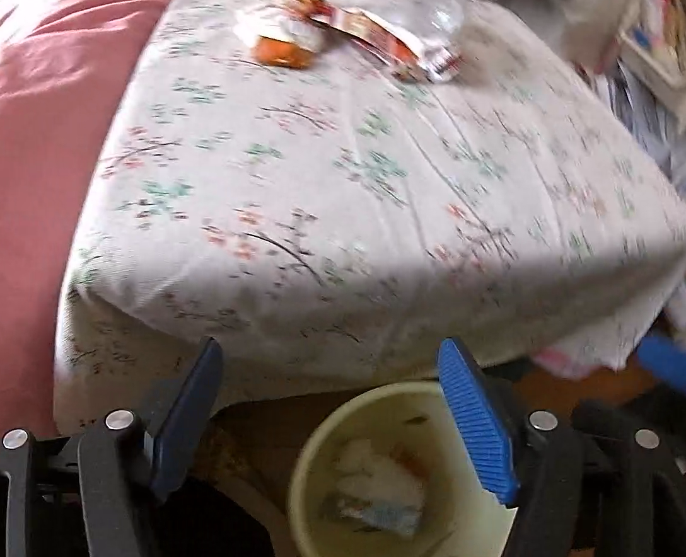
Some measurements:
[request] How far into the scene is the spot at pixel <304, 247>, counting from the camera?
[reply] 19.5 cm
[request] How far does the spot at pixel <538, 446> sit from the spot at pixel <281, 343>?
[reply] 18.6 cm
[request] Tell me by how much the spot at pixel <281, 343> is farther from the camera than the spot at pixel <108, 185>.
[reply] 4.5 cm
[request] please estimate depth for the orange peel at <280, 51>
[reply] 28.6 cm
[request] How far does the orange peel at <280, 51> sit from the spot at pixel <304, 247>?
[reply] 20.1 cm
[request] Find the distance between the spot at pixel <358, 91> and the camera.
[reply] 27.7 cm
[request] Looking at this photo, what's the depth of the spot at pixel <339, 268>?
[reply] 20.0 cm
